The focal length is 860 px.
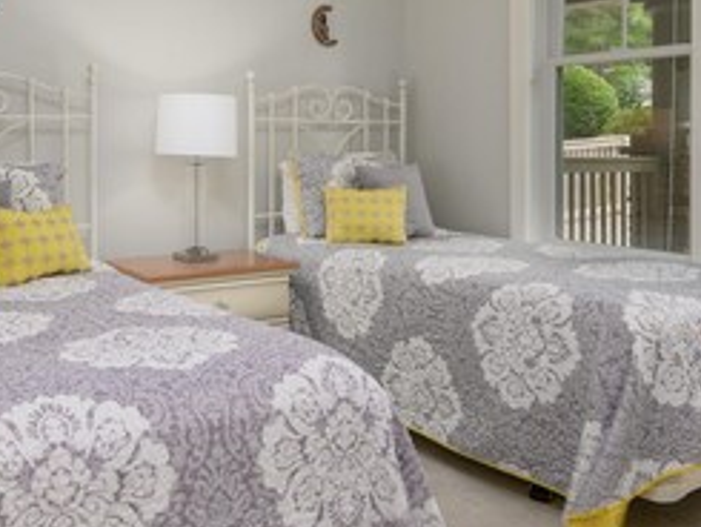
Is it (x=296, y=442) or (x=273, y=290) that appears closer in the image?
(x=296, y=442)

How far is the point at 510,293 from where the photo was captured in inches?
113

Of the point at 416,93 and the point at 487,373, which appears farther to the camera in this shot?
the point at 416,93

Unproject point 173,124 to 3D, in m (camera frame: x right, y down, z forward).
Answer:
(-0.75, -0.59, 3.50)

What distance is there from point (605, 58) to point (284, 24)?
1.53 metres

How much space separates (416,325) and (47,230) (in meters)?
1.35

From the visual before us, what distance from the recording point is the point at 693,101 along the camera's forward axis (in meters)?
3.57

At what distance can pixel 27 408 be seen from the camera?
158cm

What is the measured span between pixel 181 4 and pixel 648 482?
2.71 m

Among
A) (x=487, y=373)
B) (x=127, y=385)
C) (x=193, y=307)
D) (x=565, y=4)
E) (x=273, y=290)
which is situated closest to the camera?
(x=127, y=385)

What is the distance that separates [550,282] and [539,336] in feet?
0.67

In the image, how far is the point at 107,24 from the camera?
11.8 ft

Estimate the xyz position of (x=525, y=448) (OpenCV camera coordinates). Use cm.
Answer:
(52, 55, 284)

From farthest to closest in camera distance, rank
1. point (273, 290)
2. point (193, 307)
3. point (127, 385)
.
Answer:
point (273, 290)
point (193, 307)
point (127, 385)

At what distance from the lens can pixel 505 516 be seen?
2855 millimetres

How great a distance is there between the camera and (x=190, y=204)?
3.99m

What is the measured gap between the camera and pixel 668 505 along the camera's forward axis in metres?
3.00

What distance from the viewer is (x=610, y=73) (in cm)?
399

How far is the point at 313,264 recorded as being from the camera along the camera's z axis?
141 inches

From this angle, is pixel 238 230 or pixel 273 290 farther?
pixel 238 230

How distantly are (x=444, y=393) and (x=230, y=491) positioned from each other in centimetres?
149

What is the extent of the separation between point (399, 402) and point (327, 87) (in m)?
1.84

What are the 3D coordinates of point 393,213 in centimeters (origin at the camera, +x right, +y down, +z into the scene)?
(17, -23, 380)
